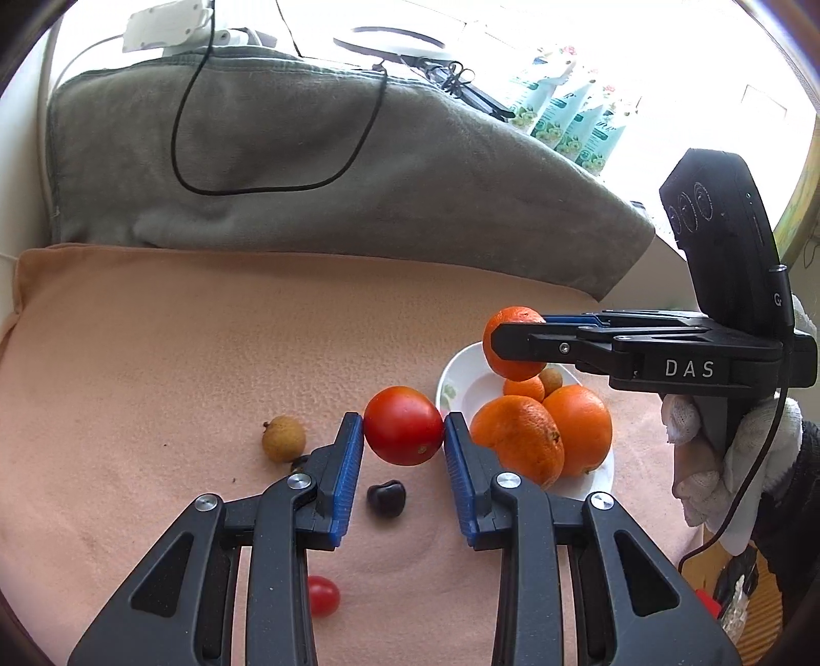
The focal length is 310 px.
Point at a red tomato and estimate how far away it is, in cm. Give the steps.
Position in the image: (403, 424)
Edge pixels: (373, 397), (431, 456)
Size in pixels = √((431 − 373)² + (456 − 397)²) = 83 px
Actual size ≈ 3.2 cm
Distance = focal length × actual size / size in pixels = 310 × 3.2 / 83 = 12.0 cm
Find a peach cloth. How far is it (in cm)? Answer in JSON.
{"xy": [146, 366], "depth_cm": 17.3}
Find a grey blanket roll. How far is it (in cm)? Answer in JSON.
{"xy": [442, 183], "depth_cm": 25.9}
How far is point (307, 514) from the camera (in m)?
0.069
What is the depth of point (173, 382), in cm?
17.6
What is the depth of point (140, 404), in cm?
15.4
